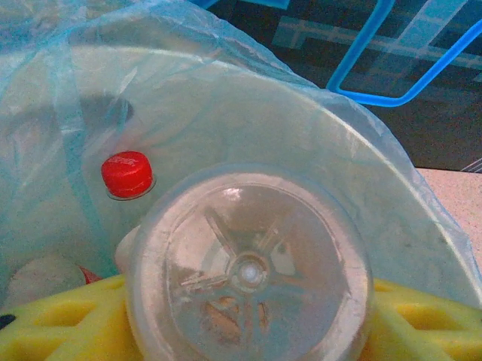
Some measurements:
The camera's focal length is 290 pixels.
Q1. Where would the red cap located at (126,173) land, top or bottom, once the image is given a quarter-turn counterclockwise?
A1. bottom

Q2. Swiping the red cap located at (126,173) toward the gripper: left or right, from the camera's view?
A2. right

